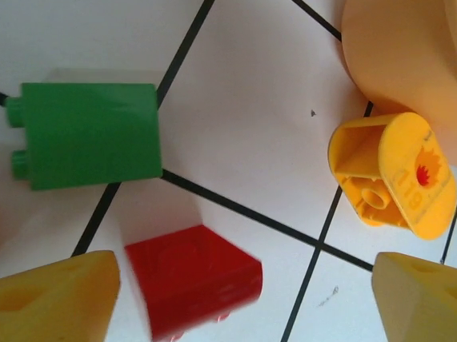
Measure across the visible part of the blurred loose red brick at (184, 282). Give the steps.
Actual size: about 3.2 cm
Edges: (142, 295), (259, 260)
Apparent size = sqrt((259 - 142)^2 + (295 - 260)^2) = 122 px
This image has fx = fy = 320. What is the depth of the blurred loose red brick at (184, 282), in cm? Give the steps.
Depth = focal length * actual size / apparent size = 320 * 3.2 / 122 = 8.4 cm
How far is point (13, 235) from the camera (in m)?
0.10
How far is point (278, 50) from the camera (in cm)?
14.5
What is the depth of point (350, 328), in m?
0.16
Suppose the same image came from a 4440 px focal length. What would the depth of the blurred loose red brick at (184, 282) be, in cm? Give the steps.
Depth = focal length * actual size / apparent size = 4440 * 3.2 / 122 = 116.5 cm
